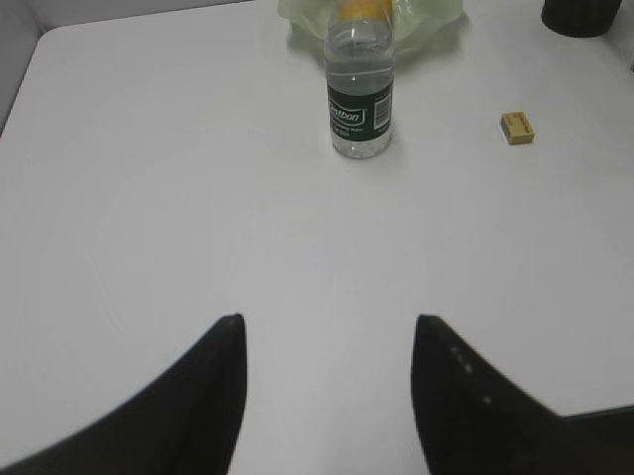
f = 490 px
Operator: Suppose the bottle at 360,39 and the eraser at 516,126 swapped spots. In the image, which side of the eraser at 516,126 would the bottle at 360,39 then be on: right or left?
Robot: right
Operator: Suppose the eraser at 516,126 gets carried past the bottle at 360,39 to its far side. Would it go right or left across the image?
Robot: left
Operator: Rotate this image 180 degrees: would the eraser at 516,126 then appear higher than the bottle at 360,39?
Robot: yes
